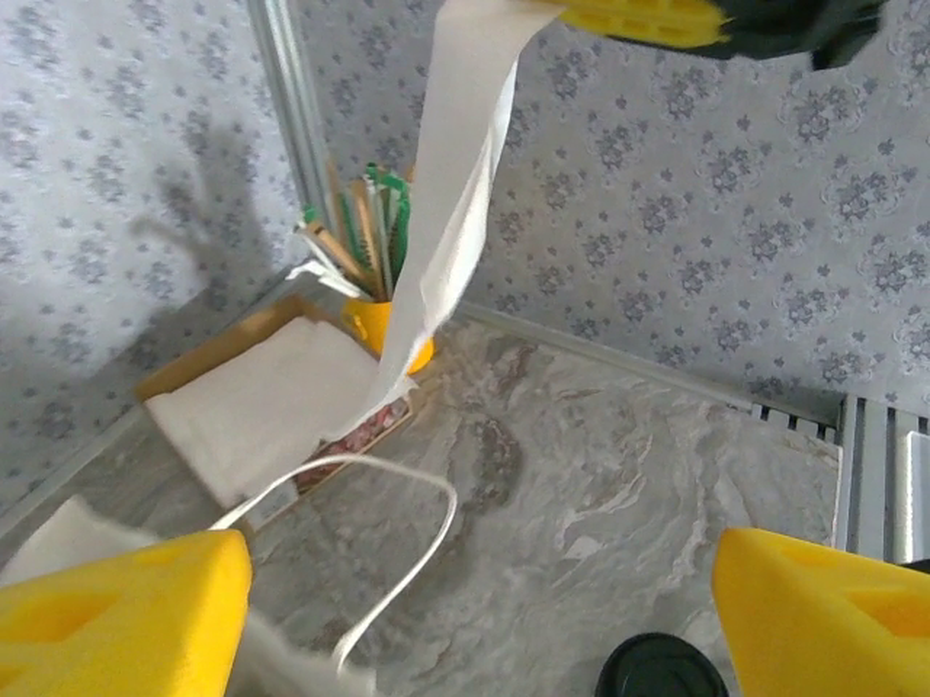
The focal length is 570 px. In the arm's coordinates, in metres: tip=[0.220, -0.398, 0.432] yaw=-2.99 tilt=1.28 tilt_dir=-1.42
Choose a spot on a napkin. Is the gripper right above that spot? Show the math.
Napkin: at (465, 189)
Going straight down, the gripper lands: below the image
Offset right in the image ≈ -0.003 m
Offset up in the image ≈ 0.110 m
Image right, in the arm's axes = (cos(yaw), sin(yaw)) = (cos(-2.99), sin(-2.99)) = (-0.989, -0.151)
Image up, in the arm's axes = (-sin(yaw), cos(yaw)) = (0.151, -0.989)
Move = offset right * image right + offset up * image up = -0.003 * (-0.989, -0.151) + 0.110 * (0.151, -0.989) = (0.020, -0.108) m
Target = tip + move = (0.220, -0.398) + (0.020, -0.108) = (0.240, -0.506) m
Distance to move = sqrt(0.020^2 + (-0.108)^2) = 0.110 m
Lined up (within 0.02 m)? 0.110 >= 0.02, so no
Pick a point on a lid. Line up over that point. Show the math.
Lid: at (661, 671)
Going straight down, the gripper lands: below the image
Offset right in the image ≈ 0.119 m
Offset up in the image ≈ 0.098 m
Image right, in the arm's axes = (cos(yaw), sin(yaw)) = (cos(-2.99), sin(-2.99)) = (-0.989, -0.151)
Image up, in the arm's axes = (-sin(yaw), cos(yaw)) = (0.151, -0.989)
Move = offset right * image right + offset up * image up = 0.119 * (-0.989, -0.151) + 0.098 * (0.151, -0.989) = (-0.103, -0.115) m
Target = tip + move = (0.220, -0.398) + (-0.103, -0.115) = (0.117, -0.513) m
Distance to move = sqrt((-0.103)^2 + (-0.115)^2) = 0.154 m
Already lined up (within 0.02 m)? 0.154 >= 0.02, so no
